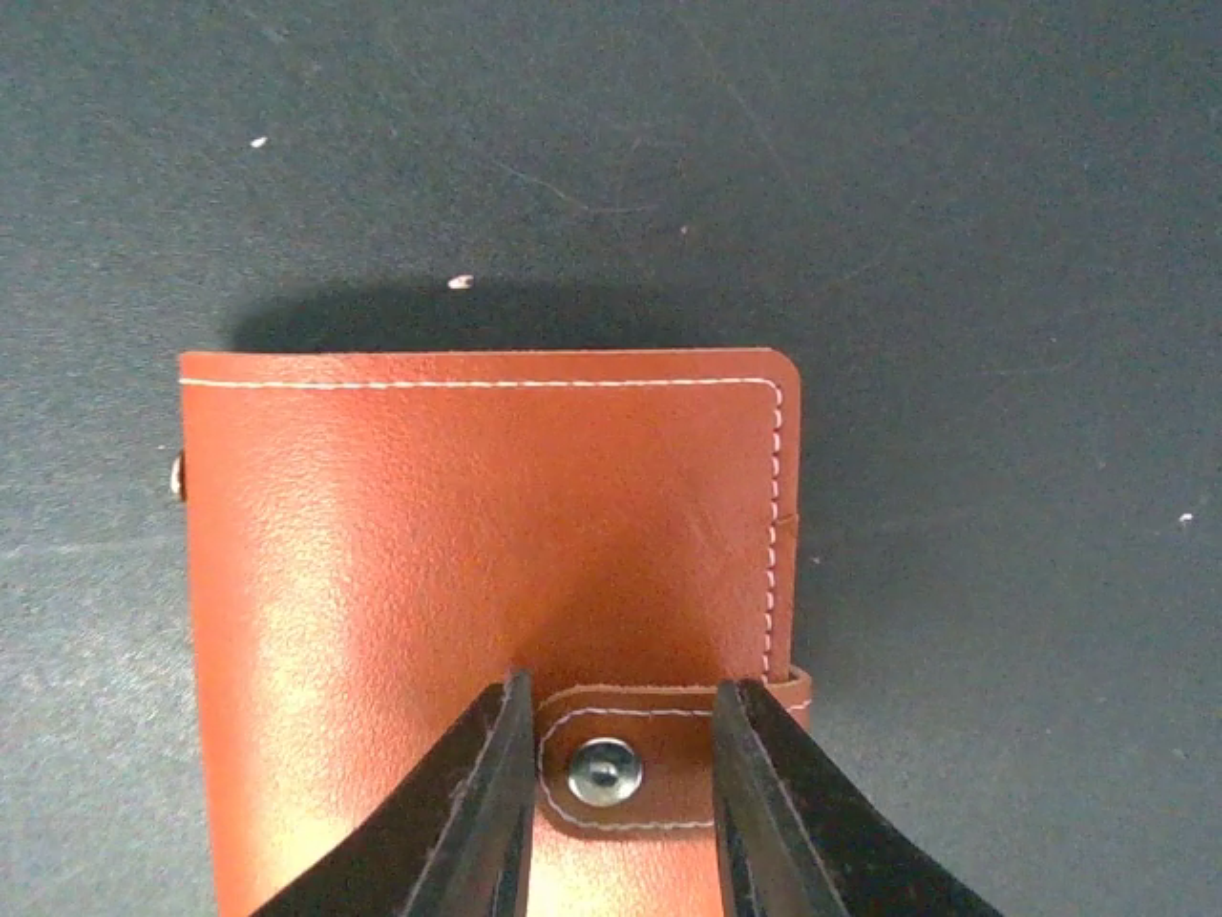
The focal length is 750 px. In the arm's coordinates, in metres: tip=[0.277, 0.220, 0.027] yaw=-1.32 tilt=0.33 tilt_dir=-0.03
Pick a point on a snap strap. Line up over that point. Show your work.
Snap strap: pixel (659, 767)
Spot straight below the gripper: (624, 721)
Error right in the picture ≈ 0.004 m
Error up in the picture ≈ -0.005 m
Picture right, in the arm's axes = (cos(yaw), sin(yaw)) = (cos(-1.32), sin(-1.32)) = (0.248, -0.969)
Picture up, in the arm's axes = (-sin(yaw), cos(yaw)) = (0.969, 0.248)
Move = error right · picture right + error up · picture up = 0.004 · (0.248, -0.969) + (-0.005) · (0.969, 0.248) = (-0.004, -0.005) m
Goal = tip + move = (0.277, 0.220) + (-0.004, -0.005) = (0.273, 0.215) m
Length of the move = √((-0.004)² + (-0.005)²) = 0.006 m
Lined up before moving (within 0.02 m)? 0.006 < 0.02, so yes
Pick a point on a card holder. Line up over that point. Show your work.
Card holder: pixel (480, 554)
Spot straight below the gripper: (624, 721)
Error right in the picture ≈ -0.018 m
Error up in the picture ≈ 0.022 m
Picture right, in the arm's axes = (cos(yaw), sin(yaw)) = (cos(-1.32), sin(-1.32)) = (0.248, -0.969)
Picture up, in the arm's axes = (-sin(yaw), cos(yaw)) = (0.969, 0.248)
Move = error right · picture right + error up · picture up = -0.018 · (0.248, -0.969) + 0.022 · (0.969, 0.248) = (0.017, 0.023) m
Goal = tip + move = (0.277, 0.220) + (0.017, 0.023) = (0.294, 0.243) m
Length of the move = √(0.017² + 0.023²) = 0.029 m
Lined up before moving (within 0.02 m)? 0.029 ≥ 0.02, so no
